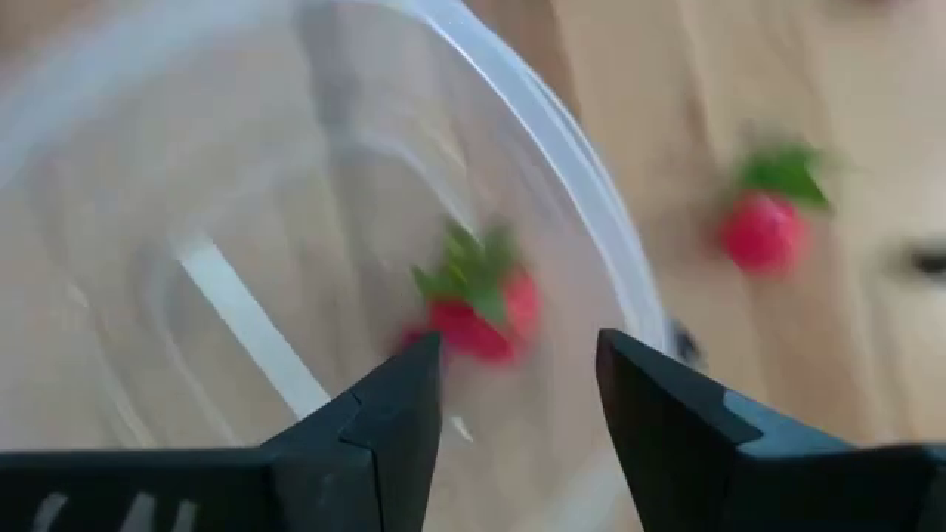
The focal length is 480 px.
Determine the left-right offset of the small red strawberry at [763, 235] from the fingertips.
Probably 7.9 centimetres right.

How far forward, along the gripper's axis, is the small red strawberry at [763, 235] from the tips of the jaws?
It's 5.1 centimetres.

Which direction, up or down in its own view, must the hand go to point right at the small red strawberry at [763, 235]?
The gripper should go up.

